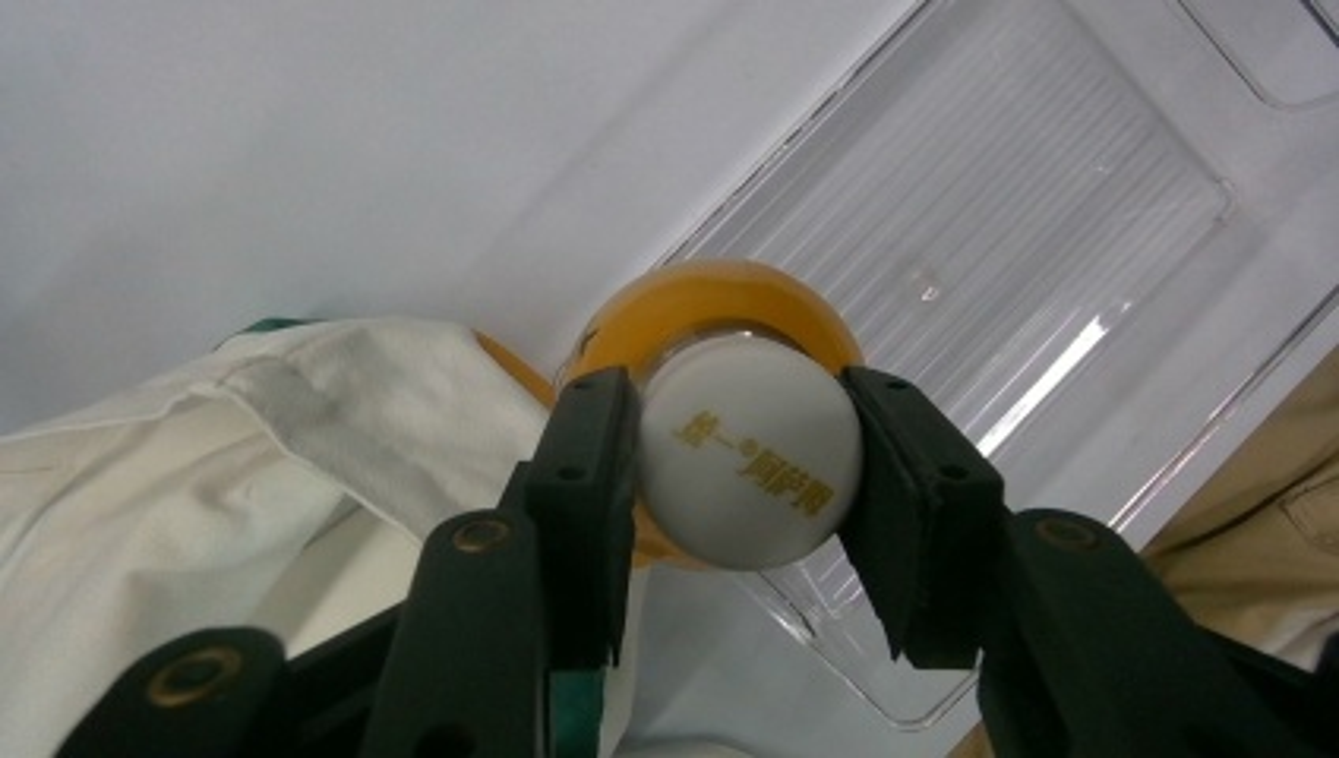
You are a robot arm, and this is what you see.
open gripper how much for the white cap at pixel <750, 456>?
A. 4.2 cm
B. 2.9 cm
B.
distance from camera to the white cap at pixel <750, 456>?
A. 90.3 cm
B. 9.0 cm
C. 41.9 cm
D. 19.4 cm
B.
